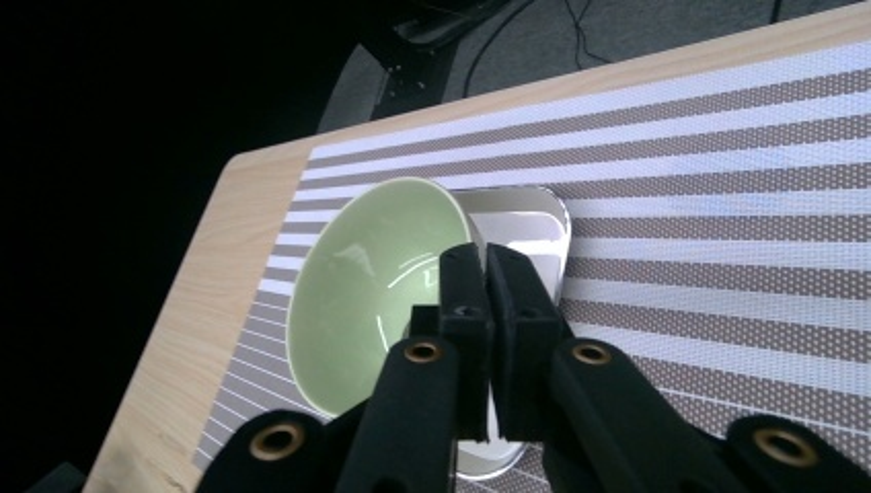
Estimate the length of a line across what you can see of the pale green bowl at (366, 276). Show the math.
Physical span ≈ 12.1 cm
Edge pixels: (296, 381), (438, 185)
Span in the image = √((438 - 296)² + (381 - 185)²) = 242 px
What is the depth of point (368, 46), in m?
1.475
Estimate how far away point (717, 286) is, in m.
0.188
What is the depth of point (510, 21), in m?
1.437
